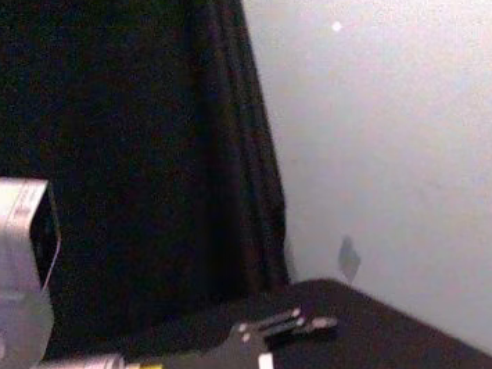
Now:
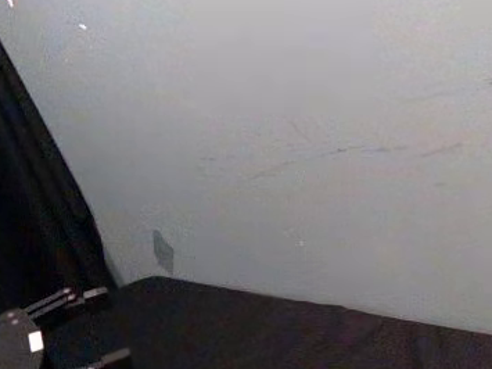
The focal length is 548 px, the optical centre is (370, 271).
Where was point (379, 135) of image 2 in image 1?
out of view
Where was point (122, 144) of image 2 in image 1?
[340, 147]
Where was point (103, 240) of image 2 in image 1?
[288, 230]
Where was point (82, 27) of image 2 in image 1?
[335, 27]
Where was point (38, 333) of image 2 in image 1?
[268, 358]
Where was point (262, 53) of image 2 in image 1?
out of view
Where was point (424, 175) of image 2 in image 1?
out of view
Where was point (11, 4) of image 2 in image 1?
out of view
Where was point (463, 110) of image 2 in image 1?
out of view
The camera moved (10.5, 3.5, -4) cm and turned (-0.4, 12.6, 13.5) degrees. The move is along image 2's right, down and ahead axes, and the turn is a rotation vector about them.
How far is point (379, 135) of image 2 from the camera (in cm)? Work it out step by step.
Match in image 1: out of view, so can't triangulate
Depth ≈ 47.8 cm
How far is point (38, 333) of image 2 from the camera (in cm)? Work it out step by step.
Match in image 1: (268, 358)
Lens distortion: small
With the camera's turn undone = (268, 358) rotated by (0.4, -12.6, -13.5) degrees = (162, 397)
Parallax in x = 162 - 38 = 124 px
Pixels from centre = 162 - 370 = -208 px
Depth = (focal length × move right - pixels from centre × move ahead) / parallax = (548 × 10.5 - (-208) × (-4)) / 124 = (5754 - 832) / 124 = 4922 / 124 = 39.7 cm
